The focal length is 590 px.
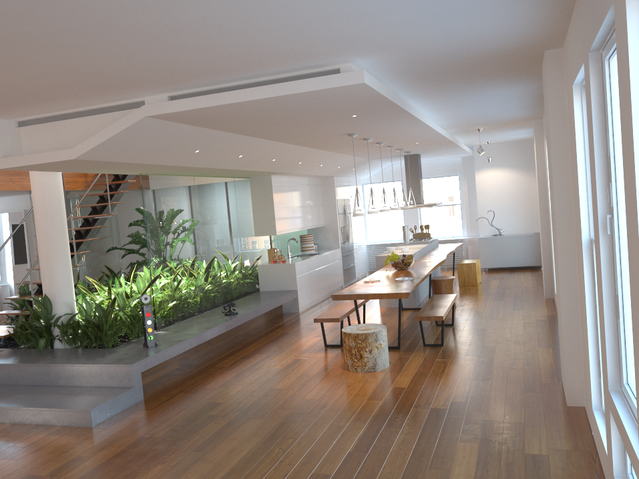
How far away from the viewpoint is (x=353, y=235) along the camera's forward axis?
12955 mm

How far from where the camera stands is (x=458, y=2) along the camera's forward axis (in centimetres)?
312

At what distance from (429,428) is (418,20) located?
2.83m

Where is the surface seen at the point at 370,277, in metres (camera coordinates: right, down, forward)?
(0.67, 0.50, 7.76)

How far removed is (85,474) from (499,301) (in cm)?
672

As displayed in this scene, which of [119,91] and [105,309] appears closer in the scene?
[119,91]

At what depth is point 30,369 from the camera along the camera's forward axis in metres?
5.95

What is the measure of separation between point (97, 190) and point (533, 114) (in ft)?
22.6

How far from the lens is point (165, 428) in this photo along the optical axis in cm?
483

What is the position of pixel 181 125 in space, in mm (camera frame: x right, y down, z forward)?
(-1222, -1013, 5238)

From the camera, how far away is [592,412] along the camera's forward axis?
393cm

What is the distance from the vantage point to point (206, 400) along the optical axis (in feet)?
17.9

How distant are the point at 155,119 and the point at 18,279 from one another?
7369 mm

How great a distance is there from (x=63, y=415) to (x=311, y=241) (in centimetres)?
677

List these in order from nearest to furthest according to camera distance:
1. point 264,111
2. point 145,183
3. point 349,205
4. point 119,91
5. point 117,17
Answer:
point 117,17 < point 119,91 < point 264,111 < point 145,183 < point 349,205

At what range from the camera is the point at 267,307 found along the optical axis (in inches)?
334

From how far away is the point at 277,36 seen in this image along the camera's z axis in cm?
345

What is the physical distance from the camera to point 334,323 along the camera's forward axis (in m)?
8.47

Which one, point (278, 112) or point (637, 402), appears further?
point (278, 112)

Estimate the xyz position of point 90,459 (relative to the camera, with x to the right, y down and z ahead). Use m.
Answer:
(-1.67, 1.61, 4.32)

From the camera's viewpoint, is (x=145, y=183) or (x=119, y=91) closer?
(x=119, y=91)

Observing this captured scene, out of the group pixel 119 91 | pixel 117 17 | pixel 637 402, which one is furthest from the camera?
pixel 119 91

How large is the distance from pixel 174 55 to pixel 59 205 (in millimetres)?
3667
